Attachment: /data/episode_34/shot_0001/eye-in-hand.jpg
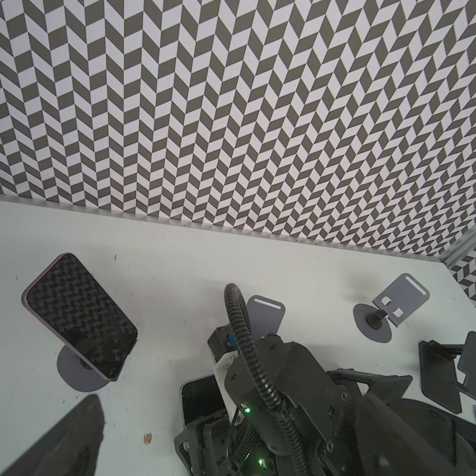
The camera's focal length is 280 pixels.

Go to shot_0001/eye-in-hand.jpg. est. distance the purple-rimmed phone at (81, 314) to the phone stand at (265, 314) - 24.7 cm.
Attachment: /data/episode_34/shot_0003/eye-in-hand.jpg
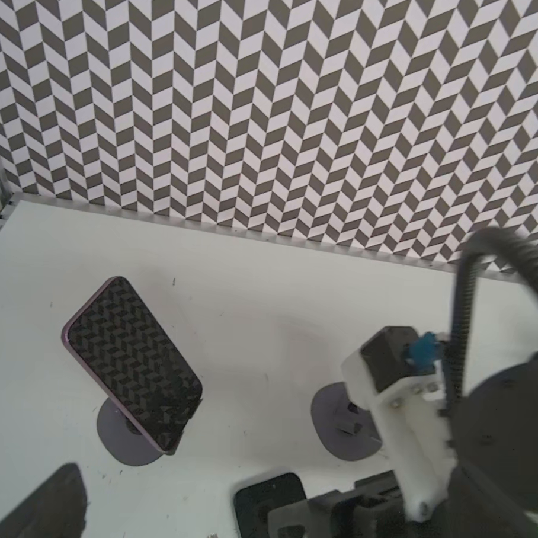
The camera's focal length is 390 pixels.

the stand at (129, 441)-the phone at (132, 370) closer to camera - The phone.
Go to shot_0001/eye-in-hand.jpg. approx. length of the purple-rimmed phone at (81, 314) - 14.9 cm.
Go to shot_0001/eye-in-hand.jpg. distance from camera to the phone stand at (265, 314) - 41.7 cm.
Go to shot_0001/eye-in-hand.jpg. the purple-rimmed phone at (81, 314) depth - 31.9 cm.
